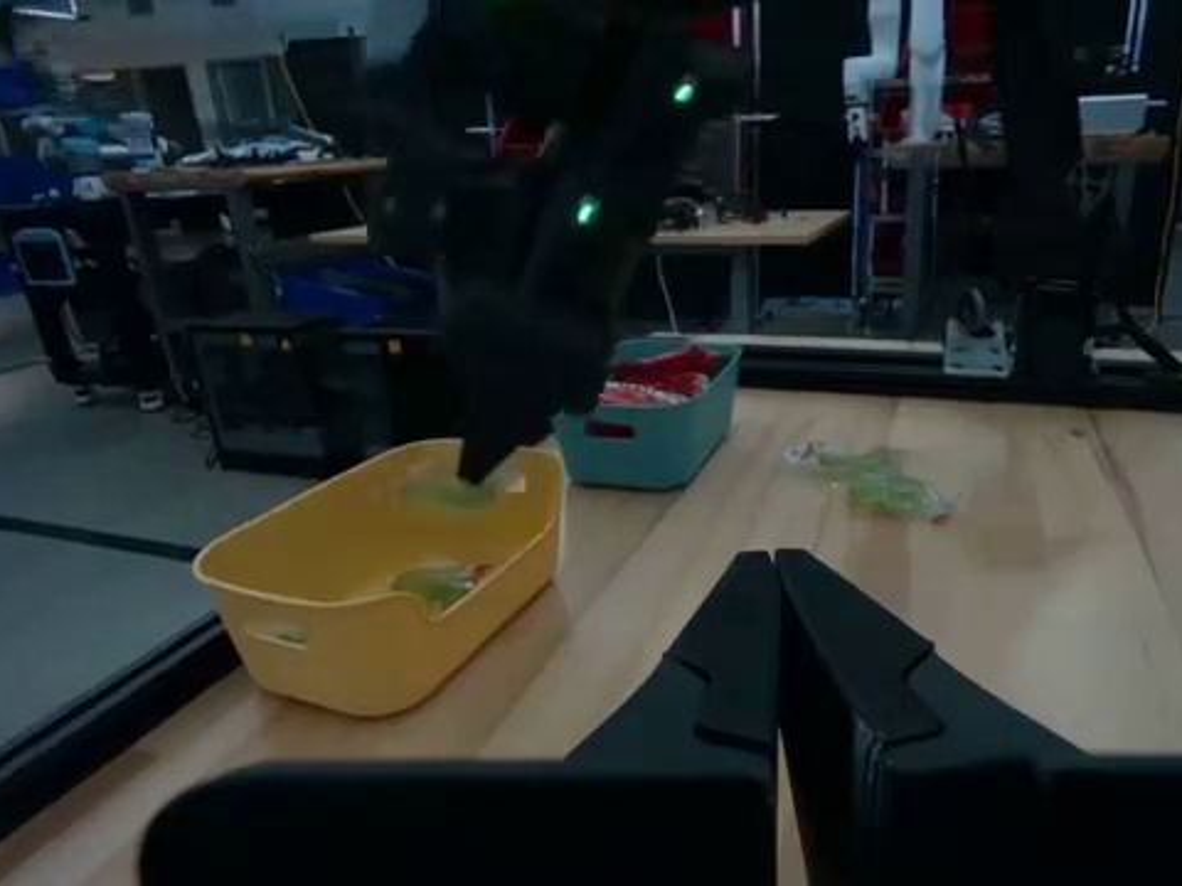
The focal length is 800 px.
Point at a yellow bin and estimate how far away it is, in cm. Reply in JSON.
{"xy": [345, 643], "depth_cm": 28.7}
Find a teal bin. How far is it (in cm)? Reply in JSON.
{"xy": [636, 446], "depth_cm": 48.3}
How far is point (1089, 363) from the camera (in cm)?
61.5
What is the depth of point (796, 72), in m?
3.30
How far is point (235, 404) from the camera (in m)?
2.73
